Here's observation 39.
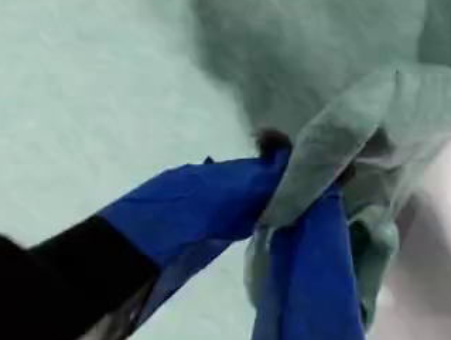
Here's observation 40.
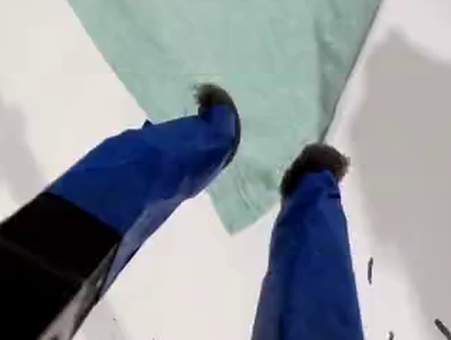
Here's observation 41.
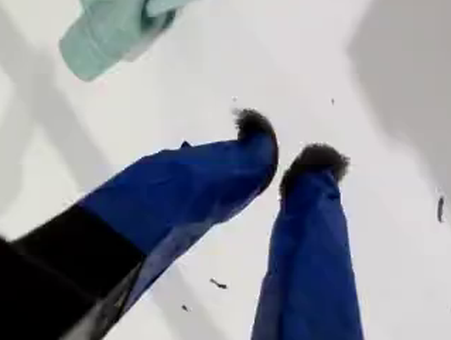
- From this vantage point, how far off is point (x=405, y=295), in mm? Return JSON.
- {"value_mm": 310}
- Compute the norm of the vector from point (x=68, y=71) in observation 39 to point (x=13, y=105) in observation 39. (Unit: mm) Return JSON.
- {"value_mm": 35}
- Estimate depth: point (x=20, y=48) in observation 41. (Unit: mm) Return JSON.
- {"value_mm": 423}
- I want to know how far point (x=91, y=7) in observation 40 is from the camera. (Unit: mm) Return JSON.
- {"value_mm": 390}
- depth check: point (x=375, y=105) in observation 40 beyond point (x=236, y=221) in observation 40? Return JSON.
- {"value": false}
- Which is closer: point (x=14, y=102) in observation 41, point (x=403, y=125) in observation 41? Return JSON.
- {"value": "point (x=403, y=125) in observation 41"}
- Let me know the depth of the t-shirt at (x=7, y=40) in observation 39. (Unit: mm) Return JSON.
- {"value_mm": 292}
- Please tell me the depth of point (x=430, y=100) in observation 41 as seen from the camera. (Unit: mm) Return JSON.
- {"value_mm": 280}
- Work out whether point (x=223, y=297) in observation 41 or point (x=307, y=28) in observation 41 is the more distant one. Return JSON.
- {"value": "point (x=223, y=297) in observation 41"}
